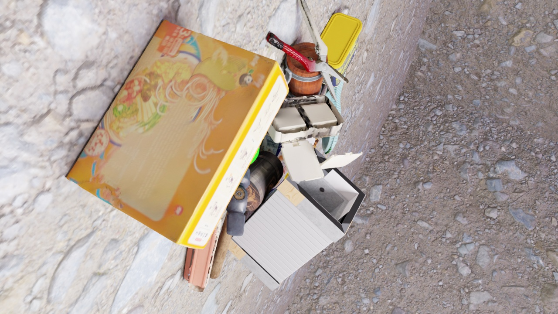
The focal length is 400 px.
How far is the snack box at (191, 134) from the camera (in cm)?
42.1
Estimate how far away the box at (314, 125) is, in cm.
75.2
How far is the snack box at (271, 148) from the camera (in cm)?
93.0
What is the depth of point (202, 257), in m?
0.708
